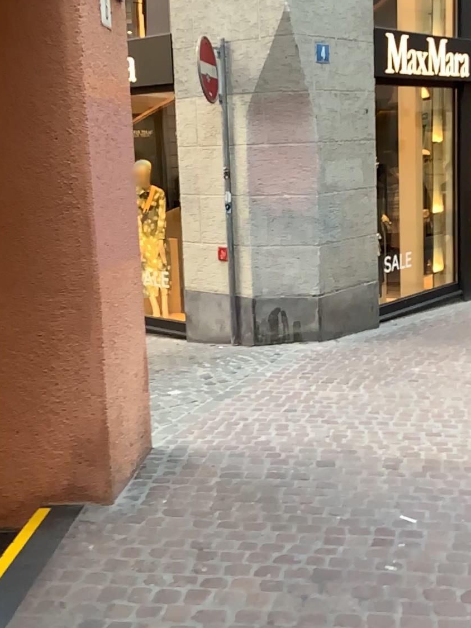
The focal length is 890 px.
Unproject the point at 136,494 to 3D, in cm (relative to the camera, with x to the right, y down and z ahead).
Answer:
(-44, 81, 409)

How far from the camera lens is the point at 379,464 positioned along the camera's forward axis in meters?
4.44

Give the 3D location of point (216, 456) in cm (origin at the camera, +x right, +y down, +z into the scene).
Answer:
(-10, 73, 466)

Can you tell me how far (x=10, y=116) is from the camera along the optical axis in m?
3.66

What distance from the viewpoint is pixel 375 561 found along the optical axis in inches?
130

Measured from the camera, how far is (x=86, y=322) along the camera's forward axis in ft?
12.8

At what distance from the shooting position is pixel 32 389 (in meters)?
3.89

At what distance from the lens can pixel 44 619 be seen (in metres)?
2.93

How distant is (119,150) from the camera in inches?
162

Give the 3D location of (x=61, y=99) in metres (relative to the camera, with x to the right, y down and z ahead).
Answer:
(-0.72, -0.89, 3.67)

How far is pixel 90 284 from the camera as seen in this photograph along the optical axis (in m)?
3.93

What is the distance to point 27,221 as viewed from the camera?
3.74 metres
